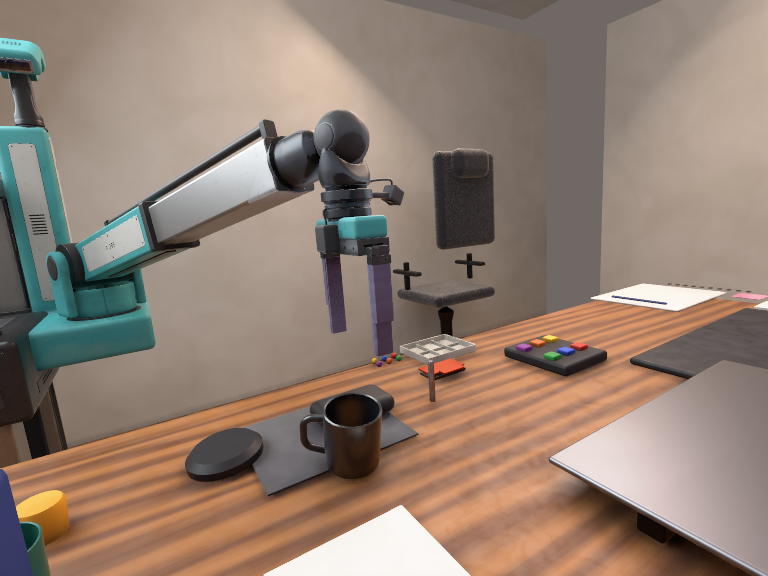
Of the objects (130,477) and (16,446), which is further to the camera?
(16,446)

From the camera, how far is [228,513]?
21.25 inches

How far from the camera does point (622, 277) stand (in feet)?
10.50

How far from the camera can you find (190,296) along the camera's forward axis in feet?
7.93

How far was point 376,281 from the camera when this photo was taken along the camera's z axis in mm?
495

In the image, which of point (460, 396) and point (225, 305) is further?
point (225, 305)

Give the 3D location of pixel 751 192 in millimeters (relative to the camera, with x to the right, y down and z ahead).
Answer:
(2235, -581, 2460)

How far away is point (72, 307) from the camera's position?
0.96 metres

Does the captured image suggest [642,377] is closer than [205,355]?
Yes

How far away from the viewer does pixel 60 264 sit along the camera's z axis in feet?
3.09

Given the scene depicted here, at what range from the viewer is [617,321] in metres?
1.26

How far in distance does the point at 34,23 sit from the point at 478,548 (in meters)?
2.77

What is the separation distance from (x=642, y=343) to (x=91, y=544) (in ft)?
3.91

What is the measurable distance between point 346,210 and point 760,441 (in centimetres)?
63.5

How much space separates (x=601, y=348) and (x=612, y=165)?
2657 millimetres

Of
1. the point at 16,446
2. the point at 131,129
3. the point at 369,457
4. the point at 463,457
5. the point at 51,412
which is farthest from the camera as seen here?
the point at 131,129

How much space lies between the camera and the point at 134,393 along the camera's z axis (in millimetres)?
2324

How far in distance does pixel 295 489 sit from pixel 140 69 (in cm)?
244.8

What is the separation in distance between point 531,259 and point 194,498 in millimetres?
3852

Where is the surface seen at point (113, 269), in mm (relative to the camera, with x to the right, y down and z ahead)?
(-597, -41, 892)

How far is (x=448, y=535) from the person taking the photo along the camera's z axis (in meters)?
0.48

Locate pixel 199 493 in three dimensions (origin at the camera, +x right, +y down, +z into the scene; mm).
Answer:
(-267, 297, 584)

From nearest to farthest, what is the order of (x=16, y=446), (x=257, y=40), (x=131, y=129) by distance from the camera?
(x=16, y=446) < (x=131, y=129) < (x=257, y=40)
